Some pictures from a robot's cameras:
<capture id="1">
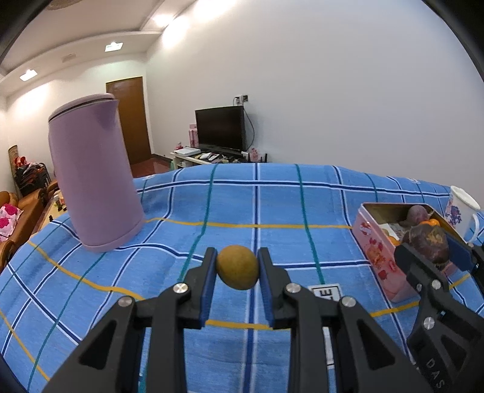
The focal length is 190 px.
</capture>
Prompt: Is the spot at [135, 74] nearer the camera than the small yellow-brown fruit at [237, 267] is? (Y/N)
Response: N.

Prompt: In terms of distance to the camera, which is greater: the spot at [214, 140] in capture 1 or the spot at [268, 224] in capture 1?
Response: The spot at [214, 140] in capture 1.

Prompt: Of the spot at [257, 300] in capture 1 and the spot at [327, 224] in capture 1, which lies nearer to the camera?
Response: The spot at [257, 300] in capture 1.

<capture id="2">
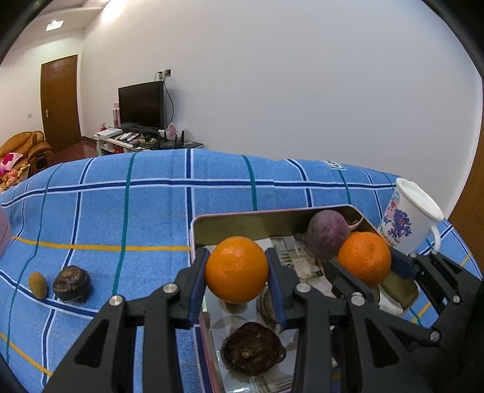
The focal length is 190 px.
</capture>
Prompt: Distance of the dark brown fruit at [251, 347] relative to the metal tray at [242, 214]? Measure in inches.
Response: About 4.4 inches.

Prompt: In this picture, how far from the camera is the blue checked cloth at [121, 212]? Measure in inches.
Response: About 7.3 inches.

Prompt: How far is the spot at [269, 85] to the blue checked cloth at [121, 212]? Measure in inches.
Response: About 44.5 inches.

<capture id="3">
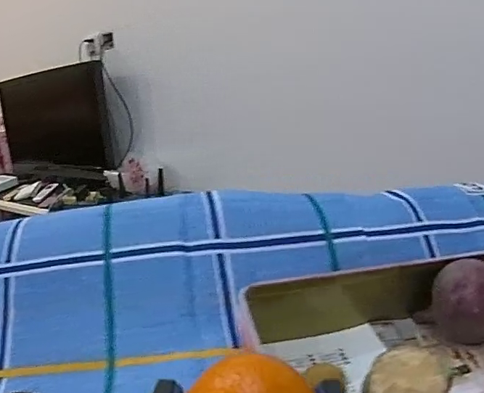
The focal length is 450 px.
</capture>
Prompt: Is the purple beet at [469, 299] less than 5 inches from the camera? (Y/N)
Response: N.

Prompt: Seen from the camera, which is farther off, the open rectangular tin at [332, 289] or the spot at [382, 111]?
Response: The spot at [382, 111].

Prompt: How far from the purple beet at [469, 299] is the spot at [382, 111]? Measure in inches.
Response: About 41.5 inches.

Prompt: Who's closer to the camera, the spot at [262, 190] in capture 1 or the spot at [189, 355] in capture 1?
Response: The spot at [189, 355] in capture 1.

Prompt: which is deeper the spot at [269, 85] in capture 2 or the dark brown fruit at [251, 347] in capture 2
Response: The spot at [269, 85] in capture 2.

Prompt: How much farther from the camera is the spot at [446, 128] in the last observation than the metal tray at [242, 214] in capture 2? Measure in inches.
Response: 37.0 inches.

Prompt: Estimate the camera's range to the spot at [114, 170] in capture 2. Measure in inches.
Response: About 7.8 inches.

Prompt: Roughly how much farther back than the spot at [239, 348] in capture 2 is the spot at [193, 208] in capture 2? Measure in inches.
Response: About 4.5 inches.

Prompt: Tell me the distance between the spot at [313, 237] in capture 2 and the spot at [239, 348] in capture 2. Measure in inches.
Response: About 5.0 inches.

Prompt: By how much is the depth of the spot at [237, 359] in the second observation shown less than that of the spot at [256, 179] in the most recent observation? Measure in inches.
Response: 55.1 inches.

